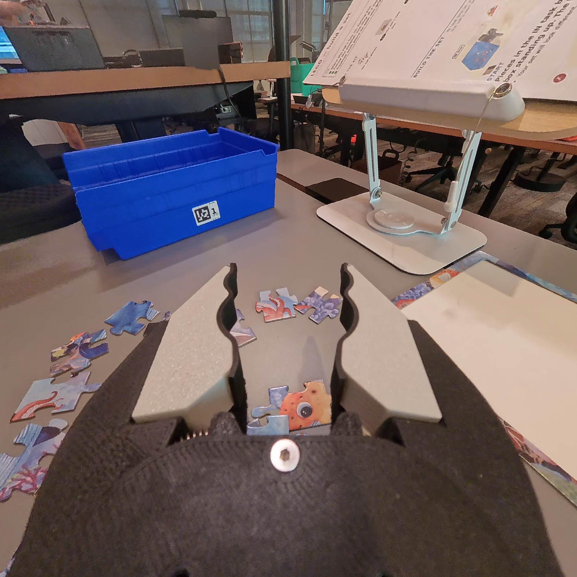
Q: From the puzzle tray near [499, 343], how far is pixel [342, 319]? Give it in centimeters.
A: 21.1
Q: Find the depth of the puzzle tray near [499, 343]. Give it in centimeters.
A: 22.7
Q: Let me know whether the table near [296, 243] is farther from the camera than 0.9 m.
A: No.
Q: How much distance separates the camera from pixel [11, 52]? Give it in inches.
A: 128.7
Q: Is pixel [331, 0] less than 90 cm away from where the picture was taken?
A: No.
